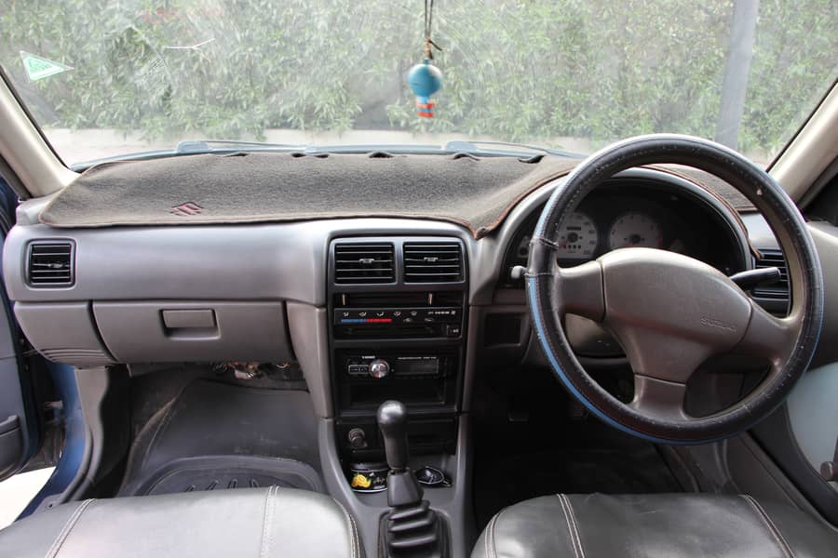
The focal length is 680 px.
How much is the width of the steering wheel cover near [781, 229]?

Approximately 36.5 cm

The blue hanging ornament near [425, 86] width?

Approximately 5.1 cm

Would you mind estimating how wide the steering wheel is?

Approximately 36.8 cm

From the camera, how far is the steering wheel cover near [781, 229]?

Approximately 82.0 cm

